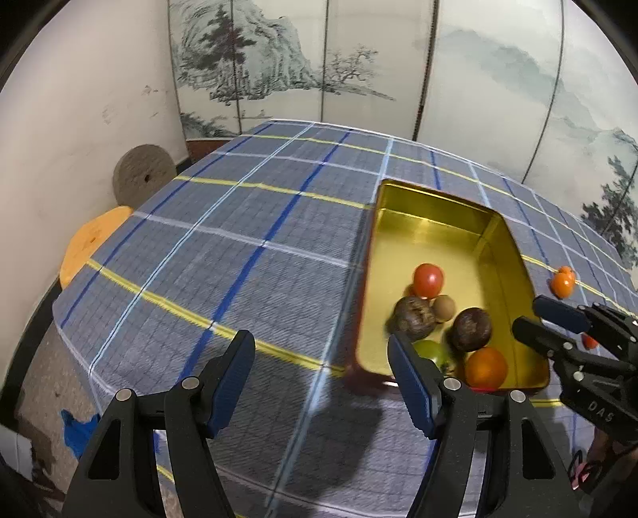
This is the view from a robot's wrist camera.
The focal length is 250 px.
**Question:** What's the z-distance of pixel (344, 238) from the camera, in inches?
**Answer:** It's about 10.8 inches away.

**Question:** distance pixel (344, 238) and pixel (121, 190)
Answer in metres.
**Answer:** About 1.433 metres.

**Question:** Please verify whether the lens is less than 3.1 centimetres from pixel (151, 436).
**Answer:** No.

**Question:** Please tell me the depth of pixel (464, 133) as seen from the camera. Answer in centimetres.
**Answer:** That's 69.1 centimetres.

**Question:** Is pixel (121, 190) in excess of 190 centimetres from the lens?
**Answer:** No.

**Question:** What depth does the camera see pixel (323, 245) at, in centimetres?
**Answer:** About 26.6 centimetres from the camera.

